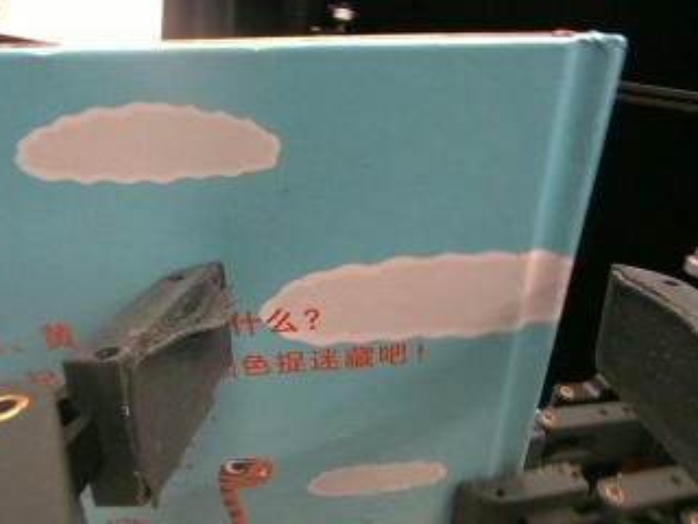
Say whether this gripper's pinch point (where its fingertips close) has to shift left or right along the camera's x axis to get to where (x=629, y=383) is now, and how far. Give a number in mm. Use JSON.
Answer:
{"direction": "right", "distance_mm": 37}

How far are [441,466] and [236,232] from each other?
9.4cm

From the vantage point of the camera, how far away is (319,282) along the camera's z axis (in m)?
0.119

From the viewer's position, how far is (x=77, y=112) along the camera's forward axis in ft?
0.336

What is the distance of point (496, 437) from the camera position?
0.137 metres

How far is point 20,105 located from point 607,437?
21.0 centimetres

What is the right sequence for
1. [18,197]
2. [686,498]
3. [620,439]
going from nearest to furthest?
1. [18,197]
2. [686,498]
3. [620,439]

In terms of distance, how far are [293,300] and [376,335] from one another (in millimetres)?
24

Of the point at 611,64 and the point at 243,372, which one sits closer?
the point at 611,64

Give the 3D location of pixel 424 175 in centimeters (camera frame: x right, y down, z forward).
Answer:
(1.8, -2.0, 10.9)

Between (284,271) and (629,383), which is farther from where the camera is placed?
(284,271)

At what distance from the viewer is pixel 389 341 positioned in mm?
126

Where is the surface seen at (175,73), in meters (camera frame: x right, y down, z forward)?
(-0.036, -0.039, 0.099)

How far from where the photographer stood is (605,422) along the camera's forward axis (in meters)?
0.175

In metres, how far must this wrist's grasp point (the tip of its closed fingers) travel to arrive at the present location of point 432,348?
0.022

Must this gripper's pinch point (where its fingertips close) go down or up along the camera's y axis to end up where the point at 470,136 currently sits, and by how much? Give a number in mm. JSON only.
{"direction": "up", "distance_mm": 36}

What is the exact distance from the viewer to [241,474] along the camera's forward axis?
14.1 cm

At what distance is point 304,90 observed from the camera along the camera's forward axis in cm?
10.1

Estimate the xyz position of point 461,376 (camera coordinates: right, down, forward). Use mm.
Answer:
(31, 32, 130)

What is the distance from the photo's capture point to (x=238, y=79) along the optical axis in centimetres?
10.0

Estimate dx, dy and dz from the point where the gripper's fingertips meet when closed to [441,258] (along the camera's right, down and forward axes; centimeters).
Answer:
(0.9, -0.8, 0.4)

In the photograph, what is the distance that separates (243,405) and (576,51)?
0.116 metres

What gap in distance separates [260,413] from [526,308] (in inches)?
3.04

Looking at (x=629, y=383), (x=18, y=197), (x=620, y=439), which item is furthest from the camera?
(x=620, y=439)

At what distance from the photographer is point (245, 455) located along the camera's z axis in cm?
13.8

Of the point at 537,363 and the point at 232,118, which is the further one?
the point at 537,363

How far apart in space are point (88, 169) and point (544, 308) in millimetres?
116
